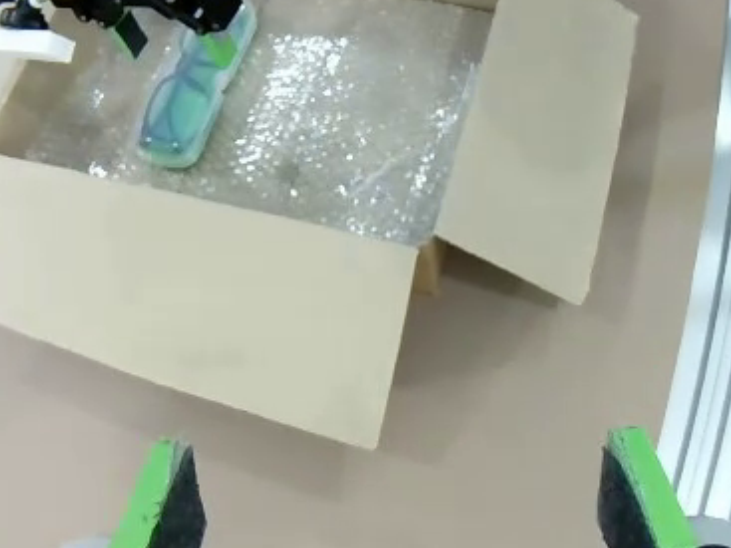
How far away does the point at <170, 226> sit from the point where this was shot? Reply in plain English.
The point at <170, 226> has a depth from the camera of 18.2 in.
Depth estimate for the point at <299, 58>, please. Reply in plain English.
Along the camera's viewing axis, the point at <299, 58> is 23.2 in out.
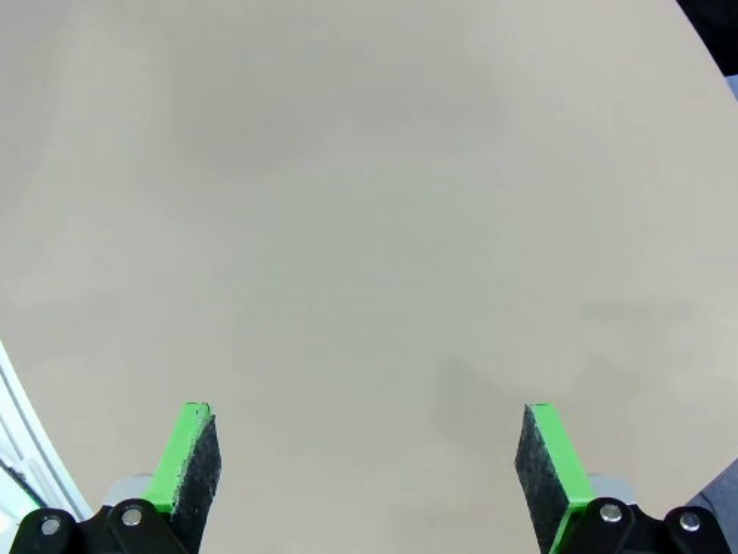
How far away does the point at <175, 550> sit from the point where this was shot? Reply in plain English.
The point at <175, 550> has a depth from the camera of 3.3 in.
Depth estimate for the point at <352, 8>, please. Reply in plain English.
Along the camera's viewing axis, the point at <352, 8> is 14.7 in out.
